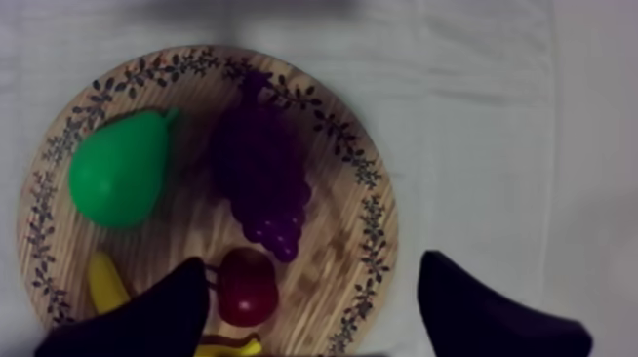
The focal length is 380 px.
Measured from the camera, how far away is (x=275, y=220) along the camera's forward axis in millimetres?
244

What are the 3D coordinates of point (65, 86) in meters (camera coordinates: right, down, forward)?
(-0.181, -0.065, 0.221)

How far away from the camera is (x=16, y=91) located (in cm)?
20.8

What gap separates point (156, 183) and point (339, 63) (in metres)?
0.160

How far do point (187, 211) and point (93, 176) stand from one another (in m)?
0.082

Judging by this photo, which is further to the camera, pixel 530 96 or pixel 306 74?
pixel 530 96

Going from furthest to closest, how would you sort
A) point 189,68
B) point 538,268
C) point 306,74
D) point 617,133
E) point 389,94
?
point 538,268 > point 617,133 > point 389,94 > point 306,74 > point 189,68

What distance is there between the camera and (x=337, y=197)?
0.294 metres

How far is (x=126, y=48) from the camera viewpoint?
0.759 ft

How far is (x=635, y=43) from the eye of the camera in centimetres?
29.0

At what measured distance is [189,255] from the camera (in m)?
0.268

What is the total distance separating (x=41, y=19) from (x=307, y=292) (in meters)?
0.301

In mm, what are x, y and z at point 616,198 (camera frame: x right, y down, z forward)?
(332, 22, 329)

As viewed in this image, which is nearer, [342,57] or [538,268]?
[342,57]

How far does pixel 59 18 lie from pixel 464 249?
0.403 metres

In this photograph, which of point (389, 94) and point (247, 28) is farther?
point (389, 94)

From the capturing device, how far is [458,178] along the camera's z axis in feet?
1.084

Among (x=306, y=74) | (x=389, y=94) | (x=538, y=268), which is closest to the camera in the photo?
(x=306, y=74)

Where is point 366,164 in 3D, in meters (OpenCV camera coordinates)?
(0.037, -0.011, 0.294)

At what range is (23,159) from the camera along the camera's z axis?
0.712 ft

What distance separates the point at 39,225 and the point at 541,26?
0.505 m

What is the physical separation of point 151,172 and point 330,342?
20.6 cm

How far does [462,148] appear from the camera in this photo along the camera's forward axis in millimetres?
327
